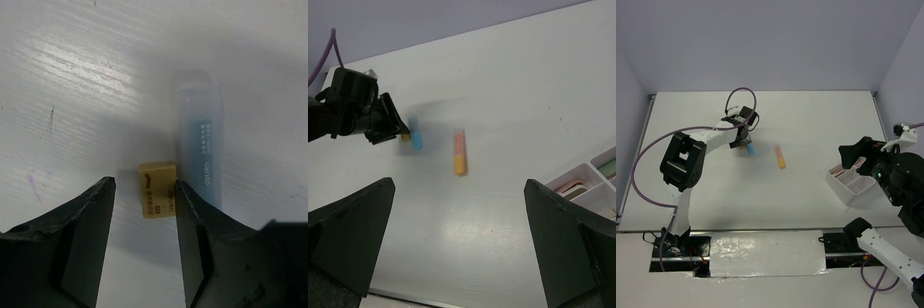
Work out how far the spot at (59, 95) is from the camera's viewpoint.
148mm
quick q: the blue marker at (201, 151) under 200mm from the cam? Reply YES or NO.
YES
Tell me how far into the scene the tan eraser at (157, 198) sits, measured from the camera.
152mm
Estimate how far from the lens the spot at (36, 69) is.
144mm
Depth difference? the spot at (37, 181) vs. the spot at (170, 46).
22mm
